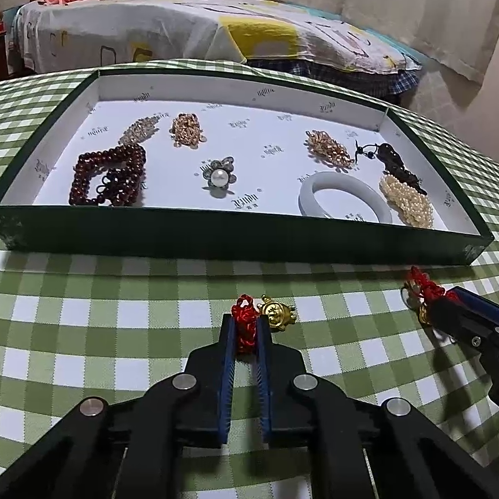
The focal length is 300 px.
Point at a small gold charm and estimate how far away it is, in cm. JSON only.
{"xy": [278, 314], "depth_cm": 13.5}
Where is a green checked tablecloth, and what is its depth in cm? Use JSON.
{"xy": [4, 326], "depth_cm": 10.6}
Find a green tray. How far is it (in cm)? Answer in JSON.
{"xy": [236, 239], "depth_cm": 14.3}
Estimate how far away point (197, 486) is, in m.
0.086
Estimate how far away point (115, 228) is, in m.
0.128
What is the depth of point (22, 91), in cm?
26.1
